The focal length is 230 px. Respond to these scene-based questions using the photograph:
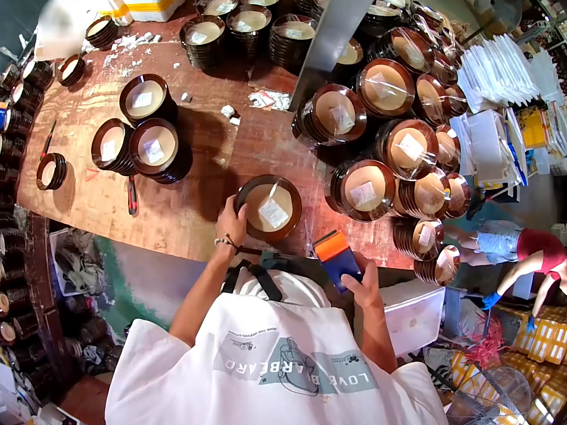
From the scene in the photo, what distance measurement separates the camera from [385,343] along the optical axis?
0.427m

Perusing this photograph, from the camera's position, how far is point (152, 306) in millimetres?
1461

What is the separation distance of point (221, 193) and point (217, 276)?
369mm

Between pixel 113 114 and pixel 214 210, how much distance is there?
63.1 cm

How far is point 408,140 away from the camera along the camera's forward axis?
1.790 feet

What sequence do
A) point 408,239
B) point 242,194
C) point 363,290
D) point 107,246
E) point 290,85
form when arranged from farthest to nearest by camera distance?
point 107,246
point 290,85
point 408,239
point 242,194
point 363,290

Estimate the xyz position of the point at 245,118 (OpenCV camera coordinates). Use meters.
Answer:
(-0.134, -0.333, 0.776)

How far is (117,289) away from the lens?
138.4cm

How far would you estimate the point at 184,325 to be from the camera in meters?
0.413

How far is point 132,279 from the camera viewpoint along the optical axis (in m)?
1.422

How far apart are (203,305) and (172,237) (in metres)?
0.427

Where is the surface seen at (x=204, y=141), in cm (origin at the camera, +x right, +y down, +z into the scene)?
(-29.2, -26.0, 80.1)

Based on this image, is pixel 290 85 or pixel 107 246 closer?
pixel 290 85

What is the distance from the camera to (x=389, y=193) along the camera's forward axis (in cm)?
58.4

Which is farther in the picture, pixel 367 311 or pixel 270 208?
pixel 270 208

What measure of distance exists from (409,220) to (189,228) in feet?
2.578

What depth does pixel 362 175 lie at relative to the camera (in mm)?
594

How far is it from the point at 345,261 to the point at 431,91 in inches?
23.45

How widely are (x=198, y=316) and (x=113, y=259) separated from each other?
1453 mm

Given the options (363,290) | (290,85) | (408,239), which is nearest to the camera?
(363,290)

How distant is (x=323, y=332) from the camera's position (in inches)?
14.49

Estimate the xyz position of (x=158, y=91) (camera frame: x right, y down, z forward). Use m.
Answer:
(-0.401, -0.383, 0.594)
